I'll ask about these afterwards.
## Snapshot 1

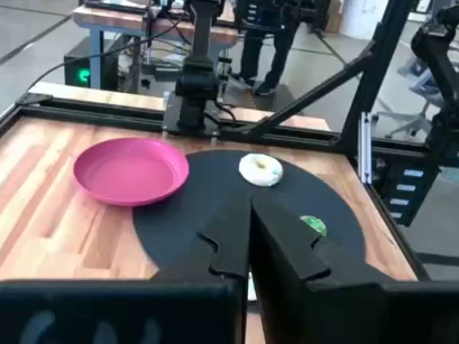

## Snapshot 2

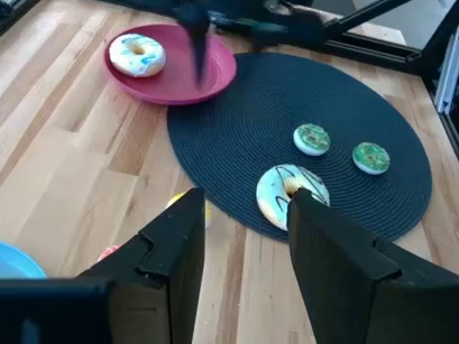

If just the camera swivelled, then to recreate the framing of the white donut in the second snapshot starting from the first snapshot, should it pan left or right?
right
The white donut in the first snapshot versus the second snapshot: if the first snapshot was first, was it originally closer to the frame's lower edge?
yes
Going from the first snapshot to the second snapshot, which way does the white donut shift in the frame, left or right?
left
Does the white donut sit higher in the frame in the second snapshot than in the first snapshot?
yes
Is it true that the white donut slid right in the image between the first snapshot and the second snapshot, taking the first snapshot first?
no
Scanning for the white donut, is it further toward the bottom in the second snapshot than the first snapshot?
no
